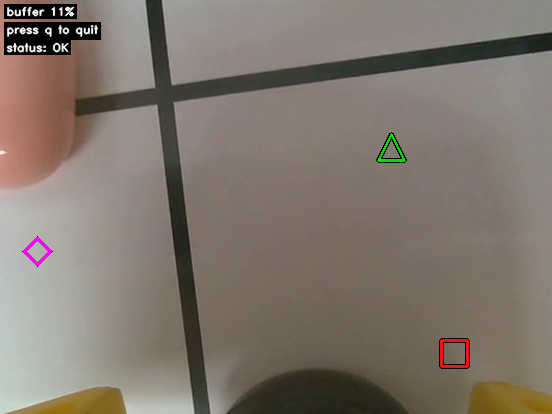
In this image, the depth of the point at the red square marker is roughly 10.4 cm.
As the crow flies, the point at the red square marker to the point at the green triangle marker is 4.9 cm.
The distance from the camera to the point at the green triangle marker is 10.6 cm.
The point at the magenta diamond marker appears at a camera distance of 11.6 cm.
